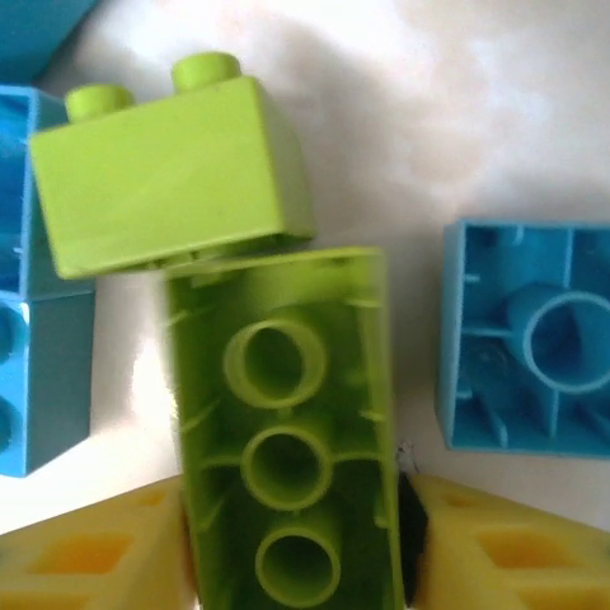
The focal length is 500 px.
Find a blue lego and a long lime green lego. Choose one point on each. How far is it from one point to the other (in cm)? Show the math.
Blue lego: at (573, 323), depth ≈ 7.5 cm
Long lime green lego: at (273, 543), depth ≈ 7.9 cm
Offset in the image plane ≈ 5.7 cm
Depth offset = 7.9 - 7.5 = 0.4 cm
Distance = √(offset in the image plane² + depth offset²) = √(5.7² + 0.4²) = 5.7 cm
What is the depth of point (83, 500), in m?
0.10
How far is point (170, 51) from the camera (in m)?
0.09
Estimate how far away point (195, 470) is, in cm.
7.3
